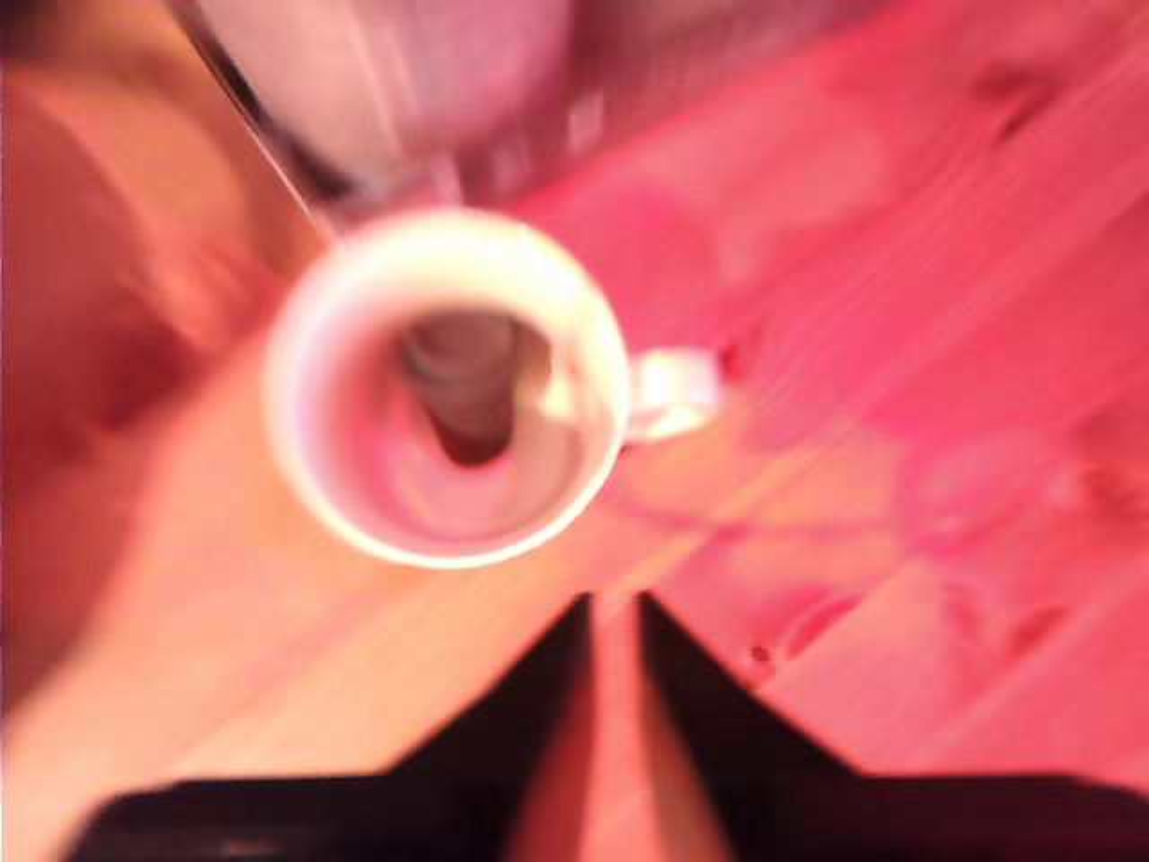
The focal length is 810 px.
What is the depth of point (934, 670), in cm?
26.4
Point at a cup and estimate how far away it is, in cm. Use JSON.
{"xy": [361, 457], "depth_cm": 22.8}
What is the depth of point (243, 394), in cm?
26.2
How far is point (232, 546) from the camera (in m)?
0.256
